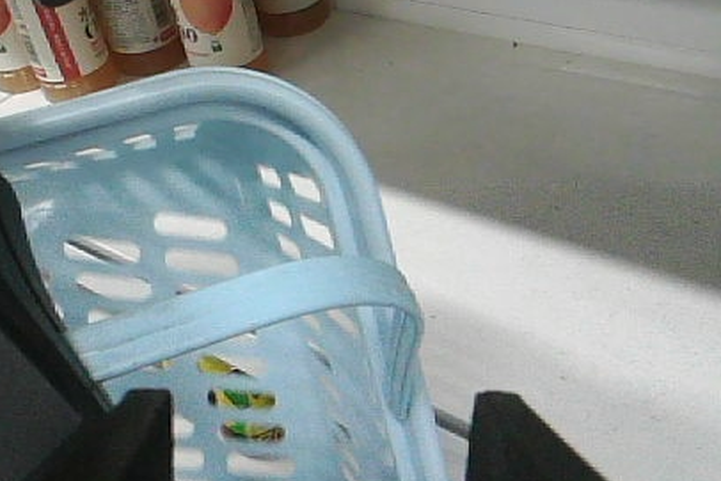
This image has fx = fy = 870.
To be in line with the pale blue basket, the fingertips should slide 1.6 inches left.
